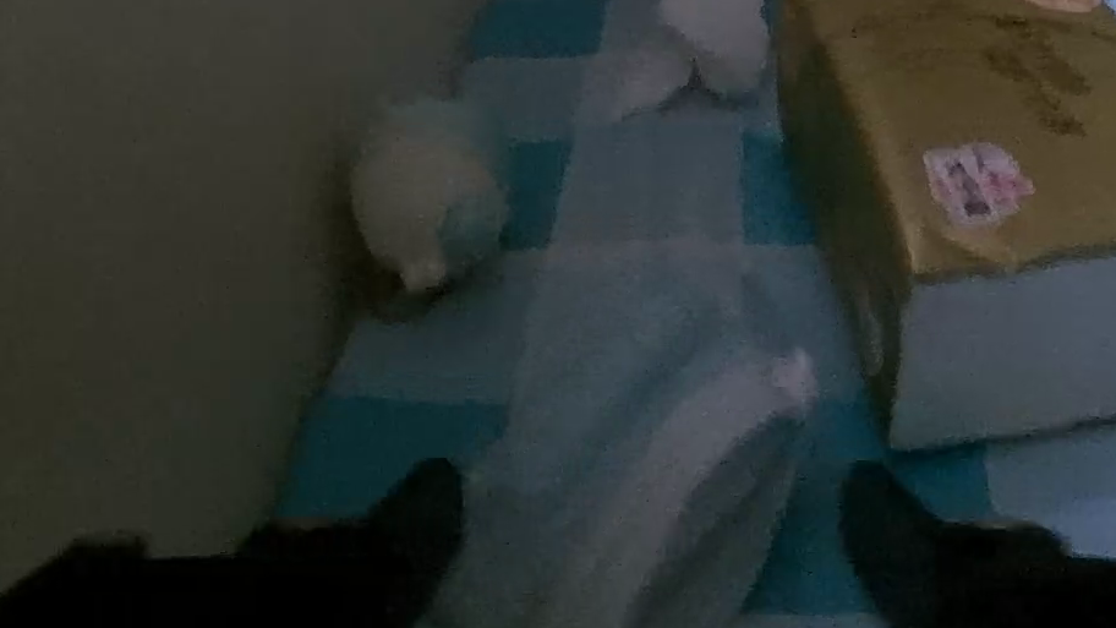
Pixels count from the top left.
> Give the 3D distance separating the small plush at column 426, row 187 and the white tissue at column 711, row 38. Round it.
Looks like 5 inches.
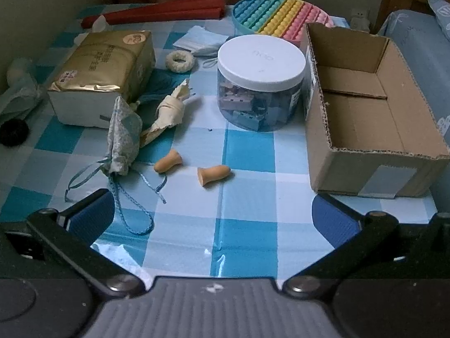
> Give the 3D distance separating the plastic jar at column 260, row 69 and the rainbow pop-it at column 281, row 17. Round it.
Looks like 11 inches.
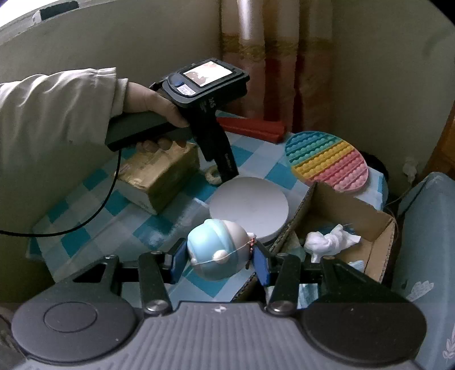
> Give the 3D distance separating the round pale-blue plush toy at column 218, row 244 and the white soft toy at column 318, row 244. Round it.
Looks like 6 inches.
